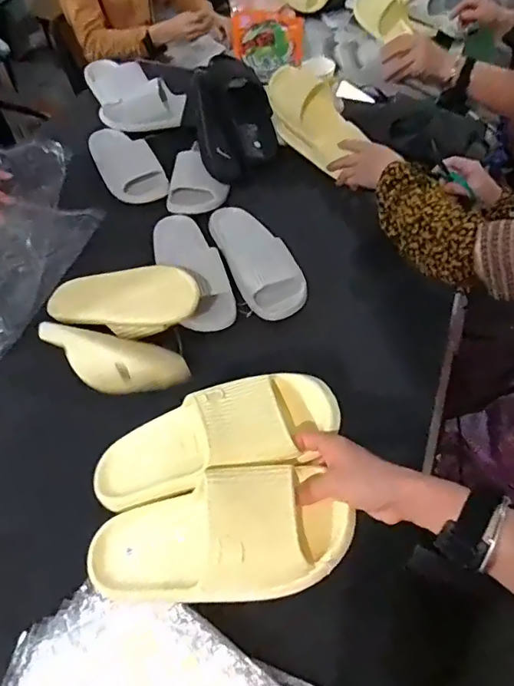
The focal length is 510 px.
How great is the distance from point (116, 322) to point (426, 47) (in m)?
0.85

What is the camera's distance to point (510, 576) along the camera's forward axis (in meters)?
0.38

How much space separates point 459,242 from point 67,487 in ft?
2.08

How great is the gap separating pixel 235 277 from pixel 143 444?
368 millimetres

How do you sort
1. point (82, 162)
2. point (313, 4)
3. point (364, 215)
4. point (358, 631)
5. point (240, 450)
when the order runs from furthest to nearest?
point (313, 4), point (82, 162), point (364, 215), point (358, 631), point (240, 450)

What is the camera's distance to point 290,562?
0.42m

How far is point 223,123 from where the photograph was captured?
3.342ft

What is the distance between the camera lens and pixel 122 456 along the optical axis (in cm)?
56.1

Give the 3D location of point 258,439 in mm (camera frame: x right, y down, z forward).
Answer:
(2, 91, 477)

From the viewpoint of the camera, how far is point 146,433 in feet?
1.87

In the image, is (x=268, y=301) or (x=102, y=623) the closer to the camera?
(x=102, y=623)

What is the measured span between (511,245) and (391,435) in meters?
0.31

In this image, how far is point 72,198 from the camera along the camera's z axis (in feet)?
3.17

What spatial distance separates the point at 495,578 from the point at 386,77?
1079mm

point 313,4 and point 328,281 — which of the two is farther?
point 313,4

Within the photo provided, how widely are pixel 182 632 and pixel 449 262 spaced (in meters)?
0.57

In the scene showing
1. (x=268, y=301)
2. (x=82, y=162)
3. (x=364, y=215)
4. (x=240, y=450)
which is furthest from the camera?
(x=82, y=162)

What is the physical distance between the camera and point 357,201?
0.98 meters

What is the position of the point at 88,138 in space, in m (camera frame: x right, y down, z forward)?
(-0.366, -0.445, 1.105)

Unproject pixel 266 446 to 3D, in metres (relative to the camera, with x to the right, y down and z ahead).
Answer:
(0.009, 0.096, 0.473)

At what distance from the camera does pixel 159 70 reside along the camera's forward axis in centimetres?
118.7

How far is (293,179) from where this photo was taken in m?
0.99

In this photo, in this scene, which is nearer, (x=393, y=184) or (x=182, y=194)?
(x=393, y=184)
